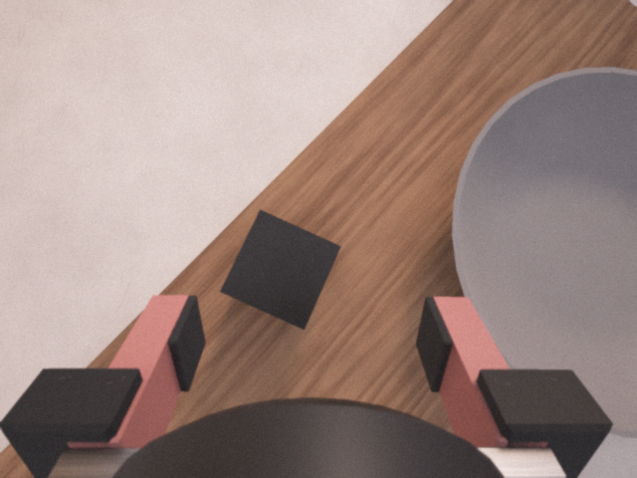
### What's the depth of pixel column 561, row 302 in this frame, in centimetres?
About 20.2 cm.

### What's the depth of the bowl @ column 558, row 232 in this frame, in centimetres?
About 20.8 cm.

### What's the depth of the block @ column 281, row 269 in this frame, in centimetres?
About 15.7 cm.

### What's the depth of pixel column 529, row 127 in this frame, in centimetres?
About 20.1 cm.

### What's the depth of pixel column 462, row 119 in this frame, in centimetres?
About 21.8 cm.

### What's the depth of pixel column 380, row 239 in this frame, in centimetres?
About 20.4 cm.

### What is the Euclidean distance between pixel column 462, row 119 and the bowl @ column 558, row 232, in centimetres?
About 8.7 cm.

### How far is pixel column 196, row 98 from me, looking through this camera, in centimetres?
About 21.0 cm.

